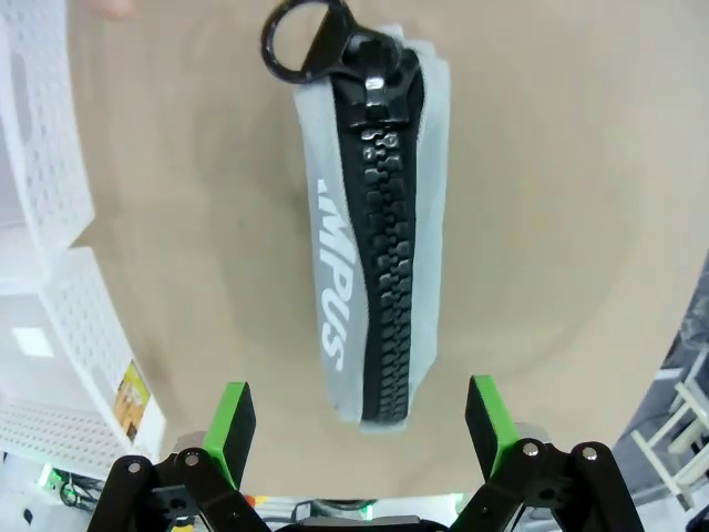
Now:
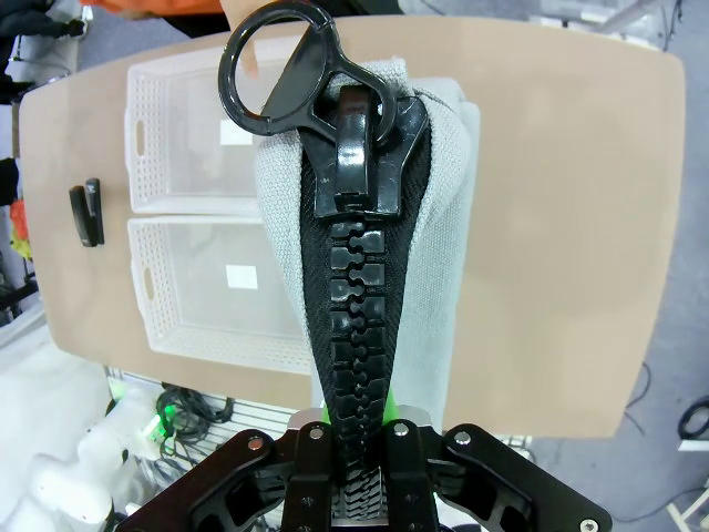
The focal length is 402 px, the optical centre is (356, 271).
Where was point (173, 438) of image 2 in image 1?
[70, 483]
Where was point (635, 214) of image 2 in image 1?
[671, 191]
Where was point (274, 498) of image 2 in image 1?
on the gripper
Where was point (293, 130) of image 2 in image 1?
moved
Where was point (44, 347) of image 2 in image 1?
out of view
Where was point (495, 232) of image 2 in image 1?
hidden
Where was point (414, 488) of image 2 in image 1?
on the gripper
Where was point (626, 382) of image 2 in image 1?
[621, 420]
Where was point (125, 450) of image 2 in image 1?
[26, 510]
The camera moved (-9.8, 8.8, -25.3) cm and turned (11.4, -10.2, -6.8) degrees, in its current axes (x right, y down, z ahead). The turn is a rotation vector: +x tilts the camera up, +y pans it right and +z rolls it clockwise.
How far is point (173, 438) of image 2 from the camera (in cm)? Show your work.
Same point in image 1: (70, 483)
Lens distortion: too large to triangulate
Depth ≈ 87.3 cm
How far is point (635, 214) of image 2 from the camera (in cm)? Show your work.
Same point in image 1: (671, 191)
Lens distortion: too large to triangulate
Depth ≈ 43.9 cm
